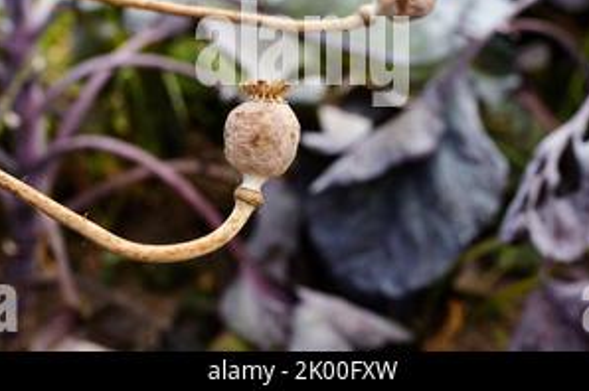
the dried poppy capsule @ <261, 131> span across	2.2 centimetres
distance from camera to the dried poppy capsule @ <261, 131>	44.6 centimetres
distance camera to the dry curved stem @ <149, 6>	49.6 centimetres
